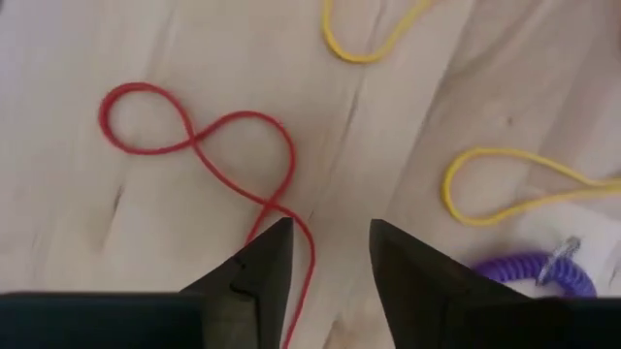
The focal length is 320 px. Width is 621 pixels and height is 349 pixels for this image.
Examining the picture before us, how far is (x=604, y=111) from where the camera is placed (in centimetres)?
11.5

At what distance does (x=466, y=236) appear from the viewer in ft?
0.392

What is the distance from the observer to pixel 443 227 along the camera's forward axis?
119 millimetres

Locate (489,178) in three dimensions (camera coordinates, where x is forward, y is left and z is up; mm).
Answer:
(117, -68, -1)

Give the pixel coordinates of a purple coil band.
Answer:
[534,271]

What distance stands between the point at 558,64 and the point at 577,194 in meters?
0.050

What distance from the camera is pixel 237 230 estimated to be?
0.381 ft

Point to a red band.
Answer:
[194,136]

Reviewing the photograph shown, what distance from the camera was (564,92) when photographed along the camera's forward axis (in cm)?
11.4

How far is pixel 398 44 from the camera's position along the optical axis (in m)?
0.110

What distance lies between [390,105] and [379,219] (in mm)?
41

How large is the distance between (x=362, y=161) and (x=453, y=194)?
0.122 ft

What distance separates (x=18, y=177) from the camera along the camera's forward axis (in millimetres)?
111

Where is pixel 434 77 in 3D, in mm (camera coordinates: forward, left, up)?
(112, -45, 35)

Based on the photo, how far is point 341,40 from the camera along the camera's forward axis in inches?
4.28

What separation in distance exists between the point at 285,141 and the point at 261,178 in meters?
0.016
